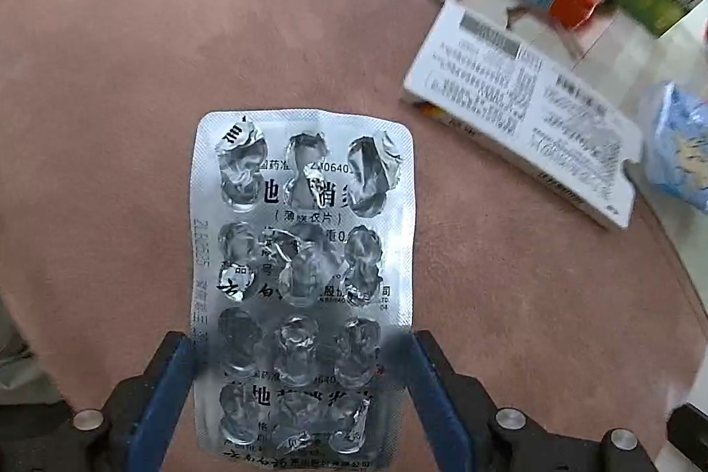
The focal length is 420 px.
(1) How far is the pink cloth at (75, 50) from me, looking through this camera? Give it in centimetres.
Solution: The camera is 20.8 cm from the pink cloth at (75, 50).
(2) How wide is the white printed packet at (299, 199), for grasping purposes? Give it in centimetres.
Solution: The white printed packet at (299, 199): about 6.5 cm.
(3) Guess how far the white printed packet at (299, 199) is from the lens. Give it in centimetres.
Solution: It's roughly 11.8 cm from the lens.
